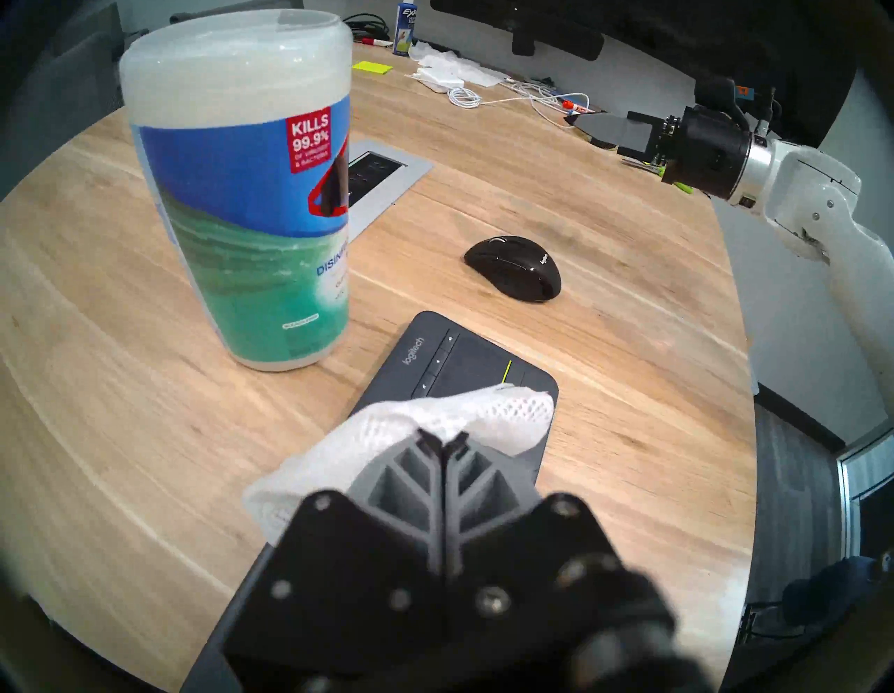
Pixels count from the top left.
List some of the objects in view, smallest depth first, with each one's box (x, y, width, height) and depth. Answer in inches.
1. disinfecting wipes container: [120, 10, 232, 361]; 4.4 in
2. black computer mouse: [464, 236, 97, 66]; 13.2 in
3. white cable: [406, 74, 183, 55]; 26.5 in

